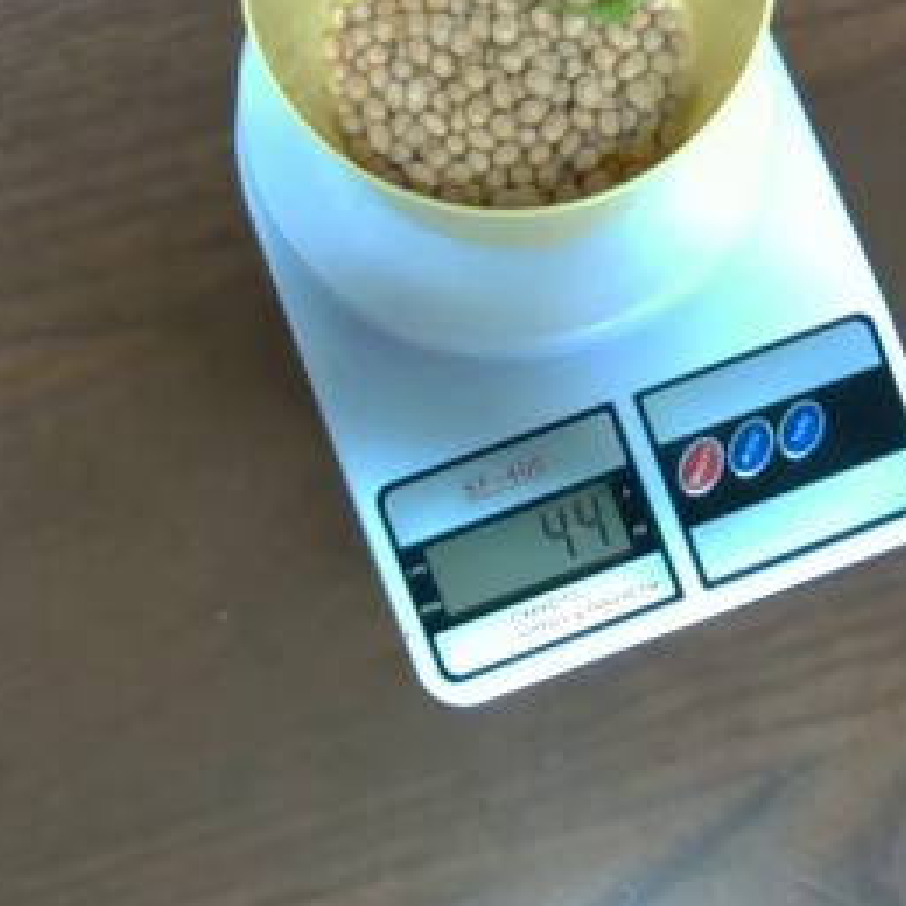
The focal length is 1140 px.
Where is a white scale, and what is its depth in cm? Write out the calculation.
Pixel: (624, 407)
Opposite edges: (317, 392), (841, 203)
Span in pixels = sqrt((841 - 317)^2 + (392 - 203)^2) = 557 px
Real span: about 15.0 cm
Distance = focal length * real span / span in pixels = 1140 * 15.0 / 557 = 30.7 cm
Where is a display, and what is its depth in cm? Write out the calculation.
Pixel: (529, 547)
Opposite edges: (438, 581), (622, 514)
Span in pixels = sqrt((622 - 438)^2 + (581 - 514)^2) = 196 px
Real span: about 5.2 cm
Distance = focal length * real span / span in pixels = 1140 * 5.2 / 196 = 30.2 cm
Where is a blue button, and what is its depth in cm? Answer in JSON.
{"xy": [802, 421], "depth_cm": 30.4}
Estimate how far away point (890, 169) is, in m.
0.33
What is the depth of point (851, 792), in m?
0.31
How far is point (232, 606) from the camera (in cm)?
32.0
